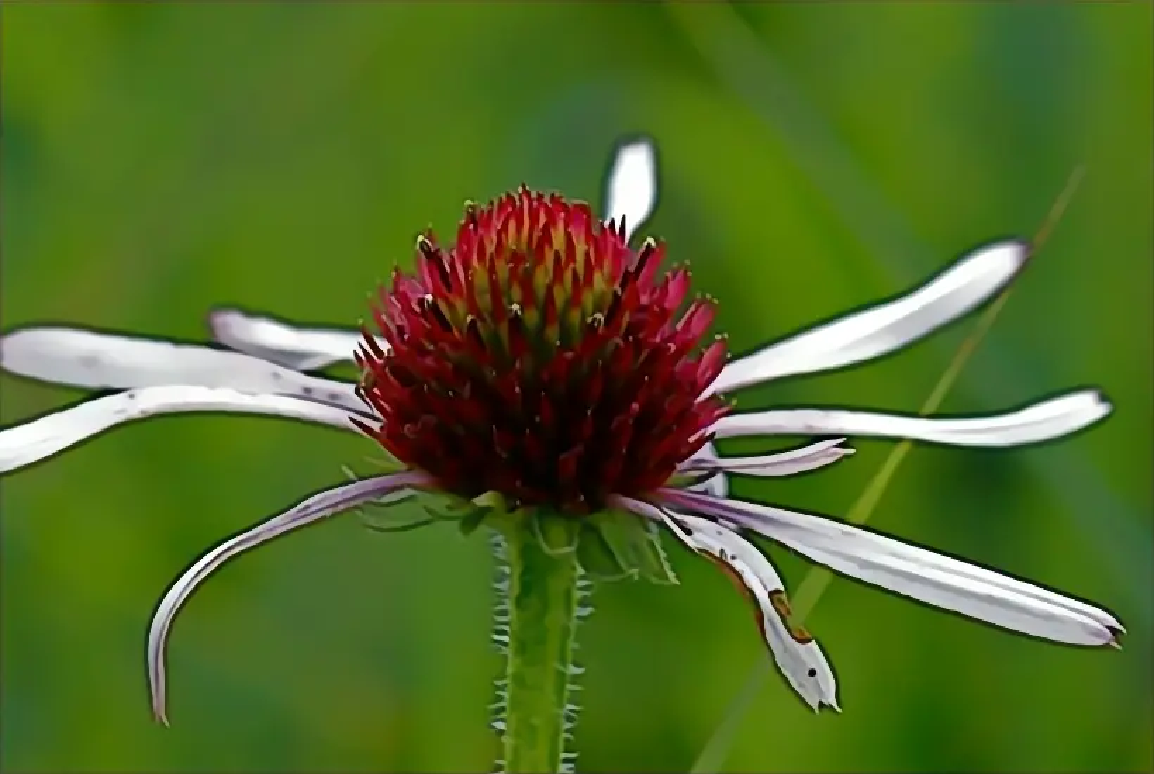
To grasp the red spiky cone florets at 541,360, what opening width is needed? (Unit: centimetres) Number only. 2.7
Next: overall length of the drooping white petal at 918,570. (Unit: centimetres) Number only. 3.4
I'm wondering how far the red spiky cone florets at 541,360 is from the green sepal at 622,549. (Unit: centimetres) Number only. 2.1
How much distance separates the camera from the drooping white petal at 918,570? (Unit: centimetres) Number only. 20.5
